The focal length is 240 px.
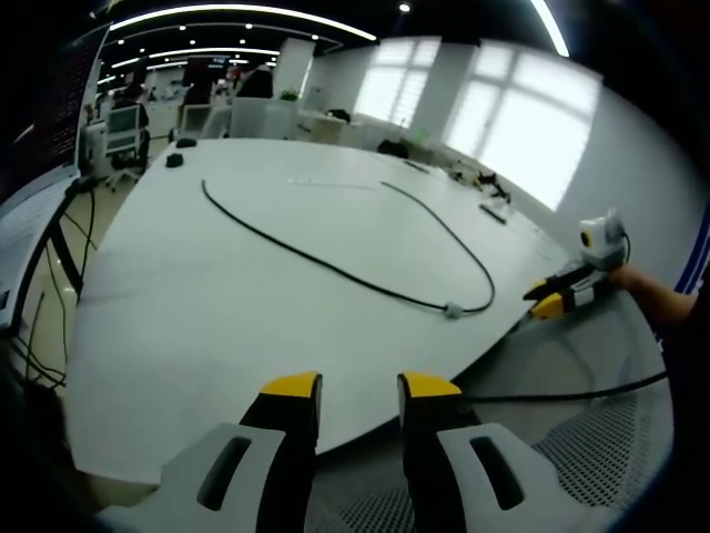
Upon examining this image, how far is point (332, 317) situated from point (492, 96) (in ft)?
9.693

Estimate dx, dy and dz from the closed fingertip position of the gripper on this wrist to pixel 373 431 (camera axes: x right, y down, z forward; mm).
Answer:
(11, 102, 78)

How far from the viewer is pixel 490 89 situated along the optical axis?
5.815 ft

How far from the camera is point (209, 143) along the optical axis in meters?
0.723

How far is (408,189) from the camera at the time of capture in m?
0.847

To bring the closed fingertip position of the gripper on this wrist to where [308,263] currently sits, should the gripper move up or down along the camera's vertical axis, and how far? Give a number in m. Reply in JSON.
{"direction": "up", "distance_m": 0.067}

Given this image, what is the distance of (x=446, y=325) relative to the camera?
338mm

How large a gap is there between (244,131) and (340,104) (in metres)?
3.549

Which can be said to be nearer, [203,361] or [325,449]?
[325,449]

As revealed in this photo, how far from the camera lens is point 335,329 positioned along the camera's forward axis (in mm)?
278

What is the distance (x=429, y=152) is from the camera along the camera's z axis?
231.9cm

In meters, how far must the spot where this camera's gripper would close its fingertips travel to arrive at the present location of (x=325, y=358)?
0.140

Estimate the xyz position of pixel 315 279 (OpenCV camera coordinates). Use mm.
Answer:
(-62, 14, 335)

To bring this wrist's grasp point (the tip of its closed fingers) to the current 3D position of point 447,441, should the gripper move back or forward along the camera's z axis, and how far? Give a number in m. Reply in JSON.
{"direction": "back", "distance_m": 0.062}

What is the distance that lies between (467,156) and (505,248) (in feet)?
6.872

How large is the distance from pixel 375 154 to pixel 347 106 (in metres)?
3.322

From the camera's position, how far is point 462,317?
0.365 meters

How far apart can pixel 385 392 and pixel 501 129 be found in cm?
276.4

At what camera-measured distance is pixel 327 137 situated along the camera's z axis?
3450 mm

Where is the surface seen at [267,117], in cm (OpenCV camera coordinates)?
(-53.6, -90.0, 110.5)

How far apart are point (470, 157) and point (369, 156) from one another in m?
1.760

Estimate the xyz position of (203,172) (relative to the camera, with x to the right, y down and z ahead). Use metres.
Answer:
(-0.426, -0.266, 0.505)

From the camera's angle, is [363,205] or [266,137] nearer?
[363,205]

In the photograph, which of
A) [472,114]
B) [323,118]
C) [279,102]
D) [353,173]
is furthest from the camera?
[323,118]

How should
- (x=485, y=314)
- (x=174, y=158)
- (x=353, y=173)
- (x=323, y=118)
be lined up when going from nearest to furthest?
(x=485, y=314), (x=174, y=158), (x=353, y=173), (x=323, y=118)

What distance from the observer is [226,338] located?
0.722 ft

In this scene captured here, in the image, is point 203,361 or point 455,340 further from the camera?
point 455,340
